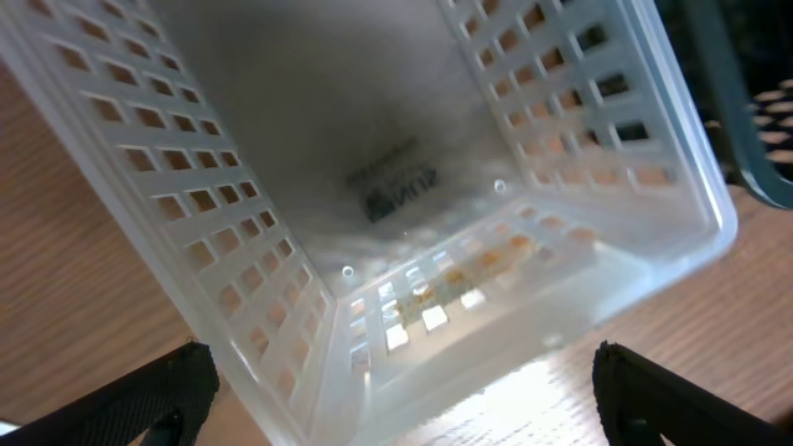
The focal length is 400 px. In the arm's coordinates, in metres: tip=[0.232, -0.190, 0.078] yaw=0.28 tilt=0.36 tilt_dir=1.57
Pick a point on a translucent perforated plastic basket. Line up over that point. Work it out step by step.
Translucent perforated plastic basket: at (410, 186)
Spot straight below the gripper: (379, 287)
Offset right in the image ≈ 0.014 m
Offset up in the image ≈ 0.042 m
Image right, in the arm's axes = (cos(yaw), sin(yaw)) = (cos(0.28), sin(0.28)) = (0.961, 0.276)
Image up, in the arm's axes = (-sin(yaw), cos(yaw)) = (-0.276, 0.961)
Move = offset right · image right + offset up · image up = 0.014 · (0.961, 0.276) + 0.042 · (-0.276, 0.961) = (0.002, 0.044) m
Target = tip + move = (0.232, -0.190) + (0.002, 0.044) = (0.234, -0.146) m
Length of the move = √(0.002² + 0.044²) = 0.044 m
Lined up before the move (within 0.02 m)? 0.044 ≥ 0.02, so no
